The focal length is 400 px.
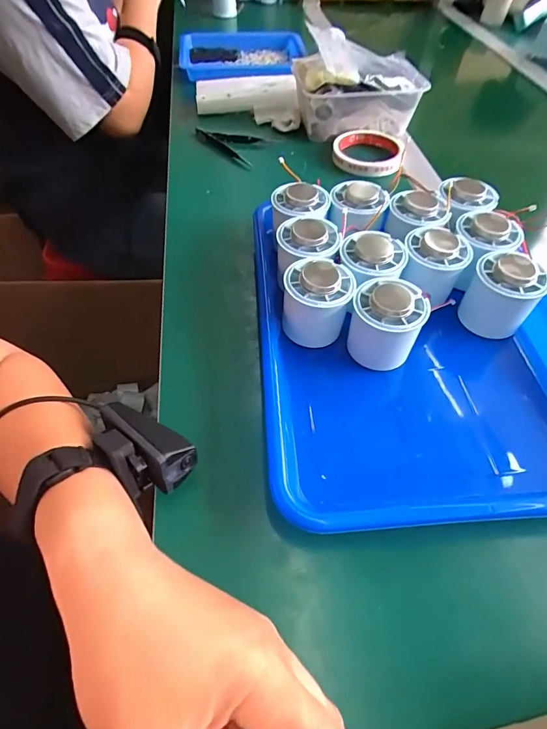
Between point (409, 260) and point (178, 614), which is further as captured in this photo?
point (409, 260)

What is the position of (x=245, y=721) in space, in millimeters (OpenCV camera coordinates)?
(-11, 136, 151)

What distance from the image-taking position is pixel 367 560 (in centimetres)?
24.1

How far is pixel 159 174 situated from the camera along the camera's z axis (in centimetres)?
73.8

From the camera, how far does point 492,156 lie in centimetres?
167.1

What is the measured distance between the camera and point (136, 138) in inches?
26.11

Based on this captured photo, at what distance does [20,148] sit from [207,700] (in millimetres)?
832

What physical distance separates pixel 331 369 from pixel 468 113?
5.028ft

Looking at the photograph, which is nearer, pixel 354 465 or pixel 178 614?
pixel 178 614

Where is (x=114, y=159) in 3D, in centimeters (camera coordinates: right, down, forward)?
(-26.7, -34.5, 66.4)

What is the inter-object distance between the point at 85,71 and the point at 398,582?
2.284ft

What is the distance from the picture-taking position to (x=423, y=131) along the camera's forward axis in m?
1.457

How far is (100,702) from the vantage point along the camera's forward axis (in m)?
0.151

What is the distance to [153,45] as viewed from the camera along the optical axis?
63.3 centimetres

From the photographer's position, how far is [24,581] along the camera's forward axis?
1.108ft

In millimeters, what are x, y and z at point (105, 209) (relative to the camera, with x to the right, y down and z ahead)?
(-315, -291, 740)

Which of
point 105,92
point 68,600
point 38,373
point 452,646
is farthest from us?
point 105,92

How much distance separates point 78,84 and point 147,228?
28.0 cm

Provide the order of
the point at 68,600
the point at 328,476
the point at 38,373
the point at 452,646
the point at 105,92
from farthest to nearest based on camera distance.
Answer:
1. the point at 105,92
2. the point at 38,373
3. the point at 328,476
4. the point at 452,646
5. the point at 68,600

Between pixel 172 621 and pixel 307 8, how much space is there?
1231 millimetres

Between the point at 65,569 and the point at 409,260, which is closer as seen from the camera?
the point at 65,569

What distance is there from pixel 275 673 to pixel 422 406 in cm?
20.3

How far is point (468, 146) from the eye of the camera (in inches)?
62.38
